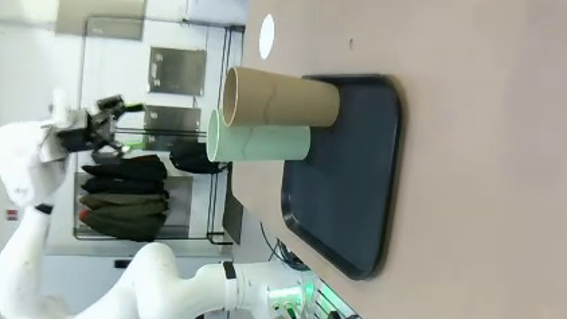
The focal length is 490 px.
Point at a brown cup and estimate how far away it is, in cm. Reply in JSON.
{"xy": [257, 96], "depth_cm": 63.6}
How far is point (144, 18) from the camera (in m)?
4.050
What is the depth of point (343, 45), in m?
0.679
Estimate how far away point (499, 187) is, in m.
0.396
